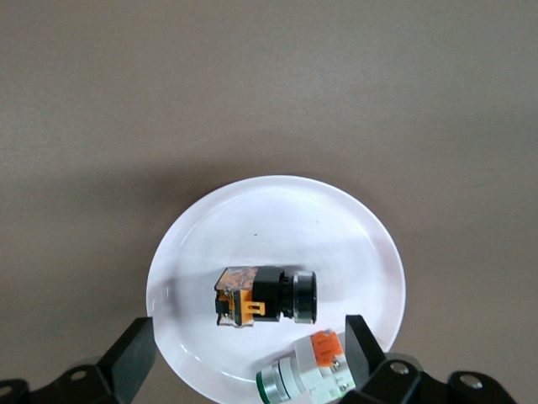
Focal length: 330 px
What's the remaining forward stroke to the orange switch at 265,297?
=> Around 4.5 cm
